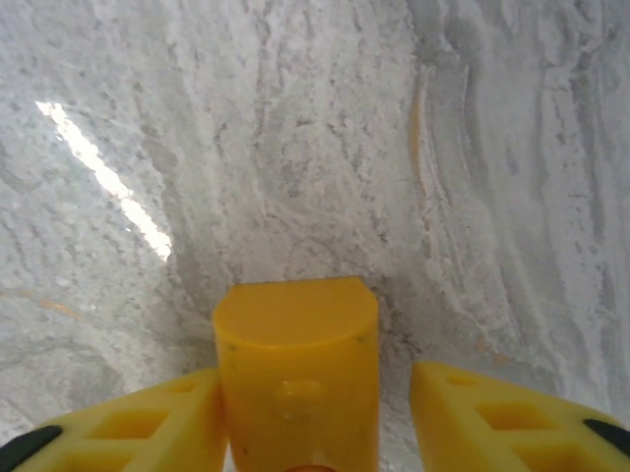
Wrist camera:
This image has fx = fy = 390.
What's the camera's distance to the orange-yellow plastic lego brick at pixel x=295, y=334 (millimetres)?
It's about 71 mm away.
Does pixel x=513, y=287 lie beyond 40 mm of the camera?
Yes
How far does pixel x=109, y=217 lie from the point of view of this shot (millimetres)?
The depth is 86 mm.
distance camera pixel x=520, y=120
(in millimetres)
86 mm from the camera.
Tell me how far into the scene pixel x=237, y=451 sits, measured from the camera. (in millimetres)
Estimated at 80 mm.
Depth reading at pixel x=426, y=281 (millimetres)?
About 95 mm from the camera.
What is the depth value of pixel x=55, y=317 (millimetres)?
It's roughly 92 mm from the lens.
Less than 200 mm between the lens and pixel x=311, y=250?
Yes
